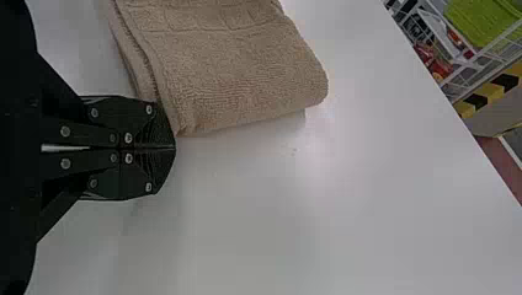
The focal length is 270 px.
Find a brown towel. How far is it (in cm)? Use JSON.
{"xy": [219, 58], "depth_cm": 24.2}
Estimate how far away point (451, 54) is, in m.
1.739
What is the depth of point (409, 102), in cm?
38.8
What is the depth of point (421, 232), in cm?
25.6
